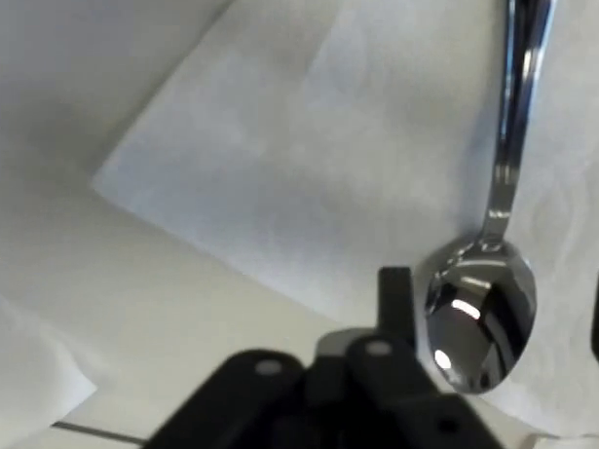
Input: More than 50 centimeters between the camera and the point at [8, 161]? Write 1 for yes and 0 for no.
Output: 0
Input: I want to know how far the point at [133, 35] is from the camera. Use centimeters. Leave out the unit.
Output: 16.2
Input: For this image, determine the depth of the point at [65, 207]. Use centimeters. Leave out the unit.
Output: 19.6
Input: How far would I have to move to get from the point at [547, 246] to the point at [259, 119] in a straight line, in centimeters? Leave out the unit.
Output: 9.2
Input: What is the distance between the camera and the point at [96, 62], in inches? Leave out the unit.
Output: 6.6
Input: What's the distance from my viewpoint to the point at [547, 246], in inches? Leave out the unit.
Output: 7.9
